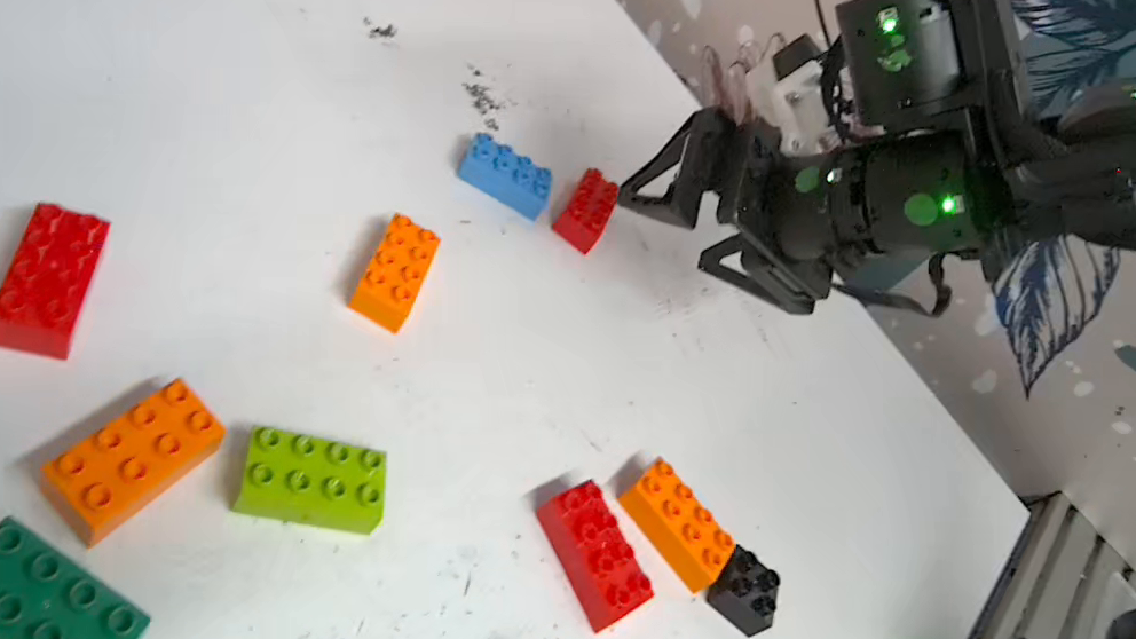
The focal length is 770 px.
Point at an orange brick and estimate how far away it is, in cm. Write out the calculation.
Pixel: (162, 438)
Edge pixels: (107, 425), (159, 492)
Size in the image = sqrt((159 - 107)**2 + (492 - 425)**2) = 85 px
Physical size ~ 3.4 cm
Depth = focal length * physical size / size in the image = 770 * 3.4 / 85 = 30.8 cm
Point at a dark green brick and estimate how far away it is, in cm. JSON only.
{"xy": [31, 605], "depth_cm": 26.9}
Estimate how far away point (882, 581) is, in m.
0.52
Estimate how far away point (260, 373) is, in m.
0.38
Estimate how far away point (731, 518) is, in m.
0.48
